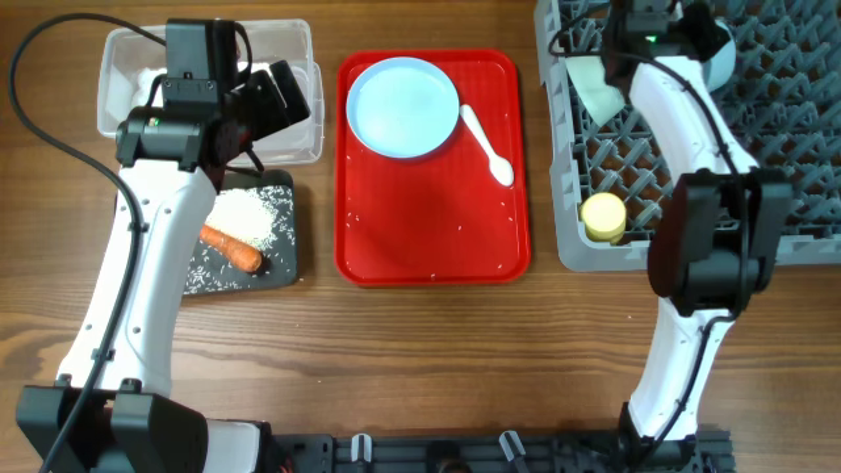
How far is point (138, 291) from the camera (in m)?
0.426
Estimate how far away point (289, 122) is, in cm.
66.1
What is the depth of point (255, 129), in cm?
63.9
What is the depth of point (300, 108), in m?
0.674
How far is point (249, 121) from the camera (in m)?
0.608
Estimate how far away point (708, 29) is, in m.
0.735
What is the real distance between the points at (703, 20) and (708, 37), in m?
0.022
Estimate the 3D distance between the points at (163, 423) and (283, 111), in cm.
36.5
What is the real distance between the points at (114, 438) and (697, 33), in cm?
76.3
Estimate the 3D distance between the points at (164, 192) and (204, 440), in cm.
19.9
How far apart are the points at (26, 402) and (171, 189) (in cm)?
17.3
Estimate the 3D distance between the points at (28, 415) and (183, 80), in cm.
29.1
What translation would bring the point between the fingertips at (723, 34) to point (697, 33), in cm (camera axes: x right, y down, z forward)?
-7.0, 2.3, -7.4
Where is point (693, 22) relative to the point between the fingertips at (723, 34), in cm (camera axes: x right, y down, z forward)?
-7.5, 1.0, -7.3
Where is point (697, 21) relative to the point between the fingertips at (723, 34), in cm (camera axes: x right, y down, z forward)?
-7.2, 1.0, -7.8
